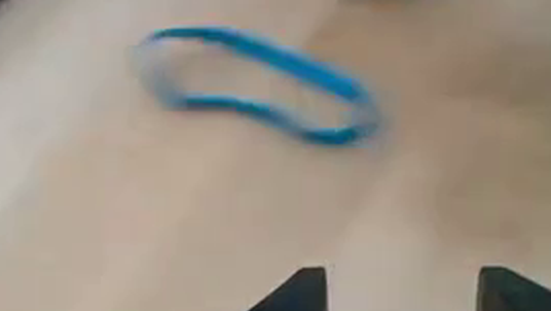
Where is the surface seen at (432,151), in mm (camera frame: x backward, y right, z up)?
(-200, 48, 1)

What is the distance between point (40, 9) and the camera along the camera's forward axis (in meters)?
0.253

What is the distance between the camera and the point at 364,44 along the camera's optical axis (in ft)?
0.733

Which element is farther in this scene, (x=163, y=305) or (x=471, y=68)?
(x=471, y=68)

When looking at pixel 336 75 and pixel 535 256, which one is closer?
pixel 535 256

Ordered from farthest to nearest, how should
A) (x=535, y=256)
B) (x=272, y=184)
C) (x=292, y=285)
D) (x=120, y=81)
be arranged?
(x=120, y=81)
(x=272, y=184)
(x=535, y=256)
(x=292, y=285)

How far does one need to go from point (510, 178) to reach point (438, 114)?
30 mm

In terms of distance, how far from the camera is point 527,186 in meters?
0.189

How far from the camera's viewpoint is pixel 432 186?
19.4cm

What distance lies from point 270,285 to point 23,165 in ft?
0.299

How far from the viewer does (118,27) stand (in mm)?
243

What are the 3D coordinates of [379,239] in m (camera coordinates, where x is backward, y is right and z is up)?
(-0.188, 0.030, -0.024)

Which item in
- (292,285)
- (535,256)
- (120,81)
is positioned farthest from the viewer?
(120,81)

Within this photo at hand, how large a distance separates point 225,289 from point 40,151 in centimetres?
8.0

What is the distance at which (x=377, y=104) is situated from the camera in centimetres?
21.1

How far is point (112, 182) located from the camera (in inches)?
8.35

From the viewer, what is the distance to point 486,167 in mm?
194

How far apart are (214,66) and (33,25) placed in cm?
7.1

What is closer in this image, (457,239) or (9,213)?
(457,239)

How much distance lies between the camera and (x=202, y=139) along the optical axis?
215mm

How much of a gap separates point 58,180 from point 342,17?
107 millimetres

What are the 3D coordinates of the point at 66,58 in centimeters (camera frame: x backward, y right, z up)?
(-23.9, -7.1, 3.3)
